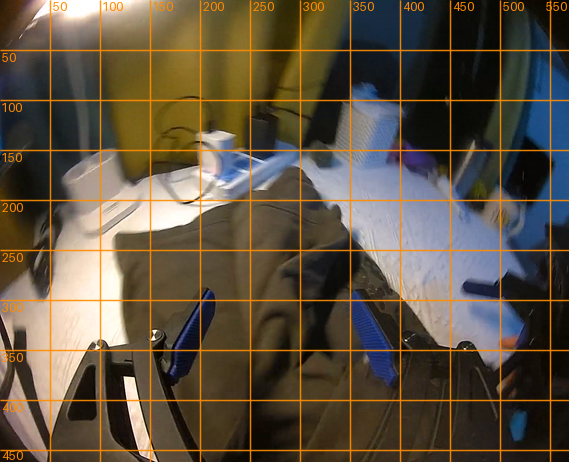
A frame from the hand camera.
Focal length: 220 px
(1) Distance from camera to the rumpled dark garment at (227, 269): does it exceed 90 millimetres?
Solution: yes
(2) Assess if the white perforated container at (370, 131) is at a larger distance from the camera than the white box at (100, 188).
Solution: yes
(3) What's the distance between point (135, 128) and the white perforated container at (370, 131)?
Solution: 392 millimetres
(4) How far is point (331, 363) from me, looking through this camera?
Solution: 145 millimetres
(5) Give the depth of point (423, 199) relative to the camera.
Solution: 363 millimetres
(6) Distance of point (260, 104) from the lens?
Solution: 281 millimetres
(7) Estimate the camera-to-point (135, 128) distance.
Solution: 235 millimetres
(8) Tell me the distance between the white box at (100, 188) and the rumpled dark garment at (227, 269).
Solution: 223 millimetres
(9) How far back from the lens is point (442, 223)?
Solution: 319 millimetres
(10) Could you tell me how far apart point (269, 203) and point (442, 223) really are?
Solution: 319 millimetres
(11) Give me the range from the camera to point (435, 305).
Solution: 210 millimetres
